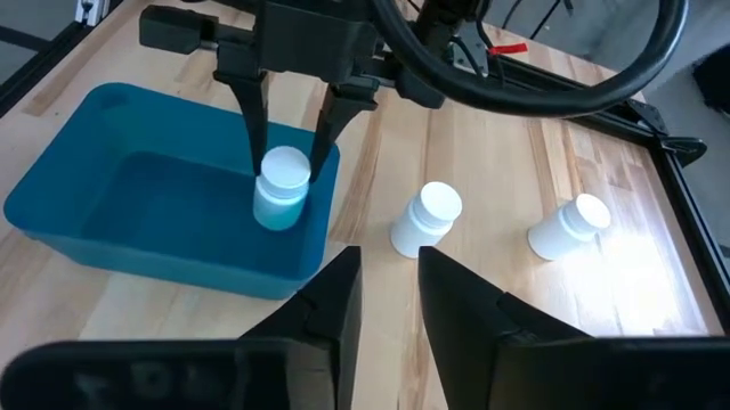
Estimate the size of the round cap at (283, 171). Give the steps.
True span ~ 3.4 cm
Edges: (261, 171), (309, 171)
Span in the image = 309 - 261 = 48 px
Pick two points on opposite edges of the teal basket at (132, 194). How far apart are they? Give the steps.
True span ~ 13.3 cm
Edges: (151, 277), (196, 104)
Span in the image = sqrt((196 - 151)**2 + (277 - 104)**2) = 179 px
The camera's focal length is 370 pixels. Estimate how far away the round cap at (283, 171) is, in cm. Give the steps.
Depth = focal length * true span / span in the image = 370 * 3.4 / 48 = 26.2 cm
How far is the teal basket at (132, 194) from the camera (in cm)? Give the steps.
Depth = focal length * true span / span in the image = 370 * 13.3 / 179 = 27.5 cm
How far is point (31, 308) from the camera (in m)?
0.24
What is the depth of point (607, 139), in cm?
52.6
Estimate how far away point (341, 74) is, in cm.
18.0
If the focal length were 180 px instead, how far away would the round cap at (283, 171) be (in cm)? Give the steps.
Depth = focal length * true span / span in the image = 180 * 3.4 / 48 = 12.8 cm
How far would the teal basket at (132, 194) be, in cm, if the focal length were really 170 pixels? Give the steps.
Depth = focal length * true span / span in the image = 170 * 13.3 / 179 = 12.6 cm
